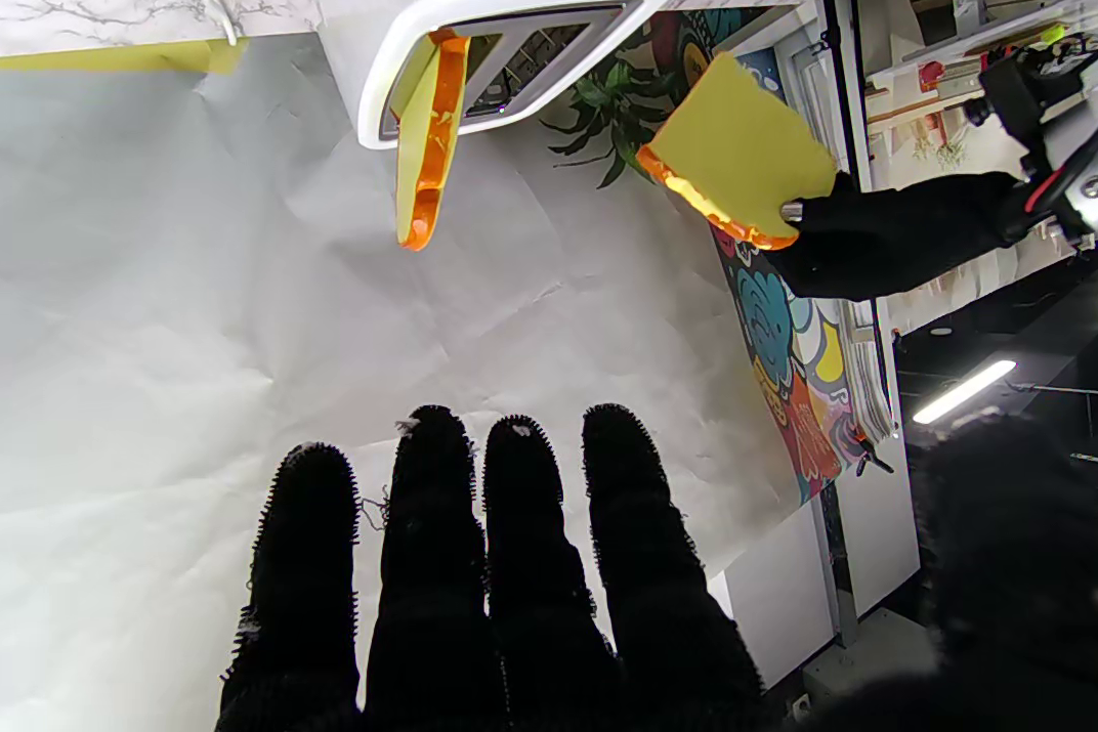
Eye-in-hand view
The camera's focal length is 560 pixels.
For the yellow slice seen at [735, 155], the width is 10.9 cm.
